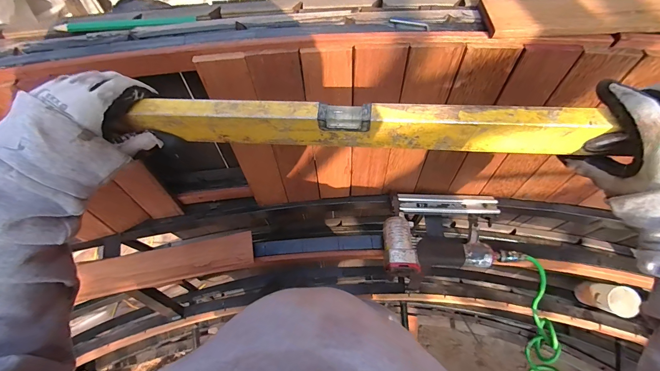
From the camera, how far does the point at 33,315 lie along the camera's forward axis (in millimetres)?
285

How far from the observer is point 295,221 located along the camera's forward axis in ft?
2.692

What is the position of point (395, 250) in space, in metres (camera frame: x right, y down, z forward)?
(0.114, 0.114, 0.537)

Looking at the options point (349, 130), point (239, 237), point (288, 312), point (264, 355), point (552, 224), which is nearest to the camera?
point (264, 355)

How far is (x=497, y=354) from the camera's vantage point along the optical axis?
1181 mm

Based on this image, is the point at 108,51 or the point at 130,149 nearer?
the point at 130,149

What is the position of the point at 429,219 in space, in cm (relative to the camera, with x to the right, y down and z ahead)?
(20.3, 6.9, 62.5)

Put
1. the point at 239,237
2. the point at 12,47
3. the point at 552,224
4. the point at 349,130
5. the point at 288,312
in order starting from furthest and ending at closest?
the point at 552,224
the point at 239,237
the point at 12,47
the point at 288,312
the point at 349,130

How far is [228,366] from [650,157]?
0.367m

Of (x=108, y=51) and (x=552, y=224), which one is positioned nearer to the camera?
(x=108, y=51)

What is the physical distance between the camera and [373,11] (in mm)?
397

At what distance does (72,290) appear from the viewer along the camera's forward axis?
1.094 ft

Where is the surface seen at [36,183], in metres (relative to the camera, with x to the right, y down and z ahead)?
(-0.240, -0.002, 0.250)

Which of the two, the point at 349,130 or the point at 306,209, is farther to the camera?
the point at 306,209

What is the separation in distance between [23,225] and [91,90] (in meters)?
0.126

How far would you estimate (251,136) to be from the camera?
0.318 meters

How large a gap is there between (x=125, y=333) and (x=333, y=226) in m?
0.601

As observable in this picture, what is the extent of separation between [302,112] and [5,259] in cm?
27.9

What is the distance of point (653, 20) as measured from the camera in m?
0.357

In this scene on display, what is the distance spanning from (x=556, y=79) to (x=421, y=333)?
1.128m

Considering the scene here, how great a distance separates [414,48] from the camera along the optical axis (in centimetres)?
37.4

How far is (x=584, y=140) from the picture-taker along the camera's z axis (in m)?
0.277

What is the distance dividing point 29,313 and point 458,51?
525mm
